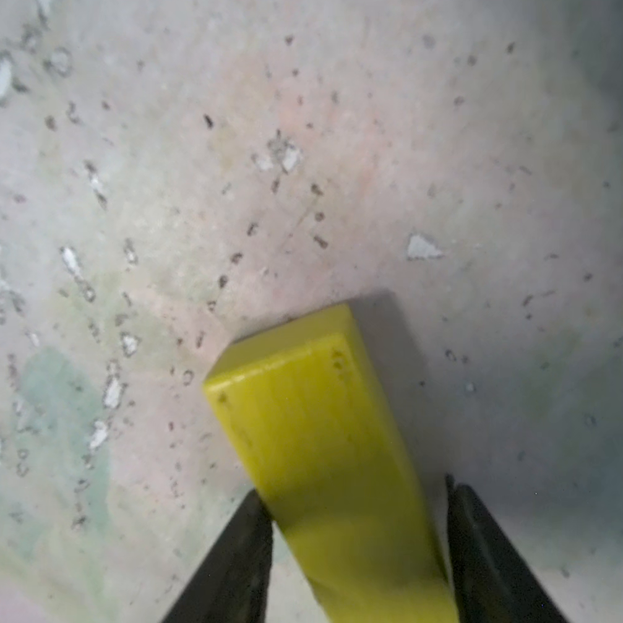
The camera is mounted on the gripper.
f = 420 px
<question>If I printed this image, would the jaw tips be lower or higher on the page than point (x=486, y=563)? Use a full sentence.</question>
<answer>The jaw tips are higher in the image.</answer>
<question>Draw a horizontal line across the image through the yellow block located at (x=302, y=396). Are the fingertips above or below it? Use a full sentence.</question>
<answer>The fingertips appear below the yellow block located at (x=302, y=396) in the image.</answer>
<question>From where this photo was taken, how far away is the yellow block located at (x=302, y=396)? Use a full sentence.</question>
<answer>Measured from the camera, the yellow block located at (x=302, y=396) is 8 cm away.</answer>
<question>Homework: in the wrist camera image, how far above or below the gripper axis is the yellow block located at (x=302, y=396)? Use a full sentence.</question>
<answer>The up/down offset of the yellow block located at (x=302, y=396) from the tool axis, in the gripper's own frame, is 3 cm up.</answer>
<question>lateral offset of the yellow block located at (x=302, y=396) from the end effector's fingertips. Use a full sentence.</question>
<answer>To be in line with the yellow block located at (x=302, y=396), the fingertips should slide 1 cm left.</answer>
